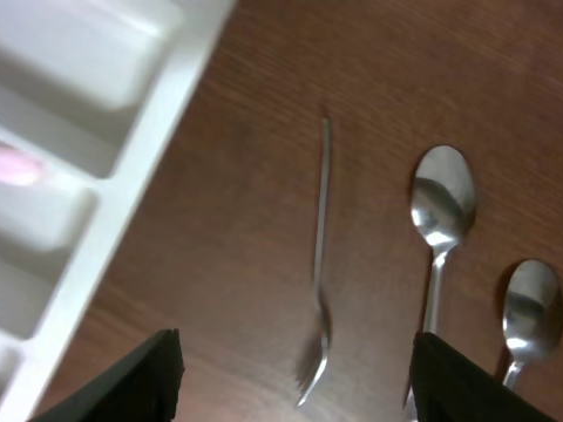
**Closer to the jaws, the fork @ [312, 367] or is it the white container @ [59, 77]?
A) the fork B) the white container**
A)

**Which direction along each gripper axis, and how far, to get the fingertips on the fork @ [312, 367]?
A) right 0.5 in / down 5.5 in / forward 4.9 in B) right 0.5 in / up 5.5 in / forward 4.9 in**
A)

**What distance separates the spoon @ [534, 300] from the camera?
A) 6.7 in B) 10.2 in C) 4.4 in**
B)

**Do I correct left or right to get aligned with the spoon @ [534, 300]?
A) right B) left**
A)

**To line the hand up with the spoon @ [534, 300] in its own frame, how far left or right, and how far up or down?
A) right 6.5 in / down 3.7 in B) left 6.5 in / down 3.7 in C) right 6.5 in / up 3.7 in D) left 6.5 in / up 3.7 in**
A)

